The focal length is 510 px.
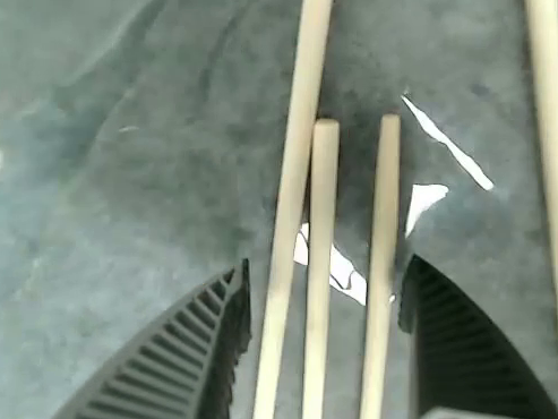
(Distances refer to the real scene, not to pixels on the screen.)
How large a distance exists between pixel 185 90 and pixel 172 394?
0.08m

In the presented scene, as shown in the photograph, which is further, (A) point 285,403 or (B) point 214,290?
(A) point 285,403

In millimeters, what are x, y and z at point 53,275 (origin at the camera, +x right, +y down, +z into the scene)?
(-66, 19, 152)

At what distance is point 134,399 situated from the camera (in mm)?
86

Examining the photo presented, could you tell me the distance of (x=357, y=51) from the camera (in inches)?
4.82

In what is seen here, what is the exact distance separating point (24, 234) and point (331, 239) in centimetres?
8.7

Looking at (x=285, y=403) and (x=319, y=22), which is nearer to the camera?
(x=319, y=22)

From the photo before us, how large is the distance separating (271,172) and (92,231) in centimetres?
5.4

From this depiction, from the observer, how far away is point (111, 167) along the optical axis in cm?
14.0

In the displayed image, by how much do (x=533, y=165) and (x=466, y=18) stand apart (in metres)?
0.04

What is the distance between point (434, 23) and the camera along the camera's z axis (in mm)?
119

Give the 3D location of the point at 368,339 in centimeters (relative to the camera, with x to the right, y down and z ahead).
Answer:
(2.6, 3.7, 15.0)

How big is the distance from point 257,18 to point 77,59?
0.05 m

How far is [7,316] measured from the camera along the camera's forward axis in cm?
15.7

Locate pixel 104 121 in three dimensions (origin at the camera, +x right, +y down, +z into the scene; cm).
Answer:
(-4.6, -2.3, 13.5)

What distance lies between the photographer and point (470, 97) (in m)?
0.12

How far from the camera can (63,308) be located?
0.16m

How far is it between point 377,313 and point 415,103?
0.193 ft

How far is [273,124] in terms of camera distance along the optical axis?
133mm

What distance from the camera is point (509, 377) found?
0.08 metres
